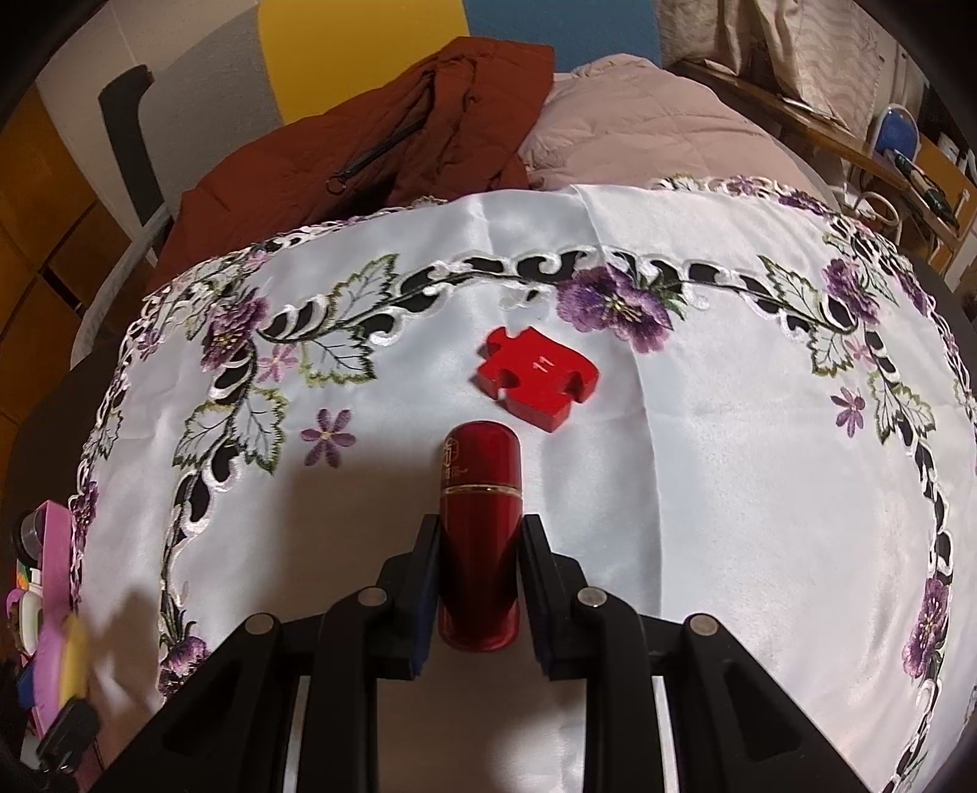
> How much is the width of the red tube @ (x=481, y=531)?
2.3 centimeters
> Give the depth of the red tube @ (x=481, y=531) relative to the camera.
10.6 centimeters
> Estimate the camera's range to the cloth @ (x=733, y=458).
12.9 centimeters
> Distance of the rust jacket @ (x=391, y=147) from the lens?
38.2 centimeters
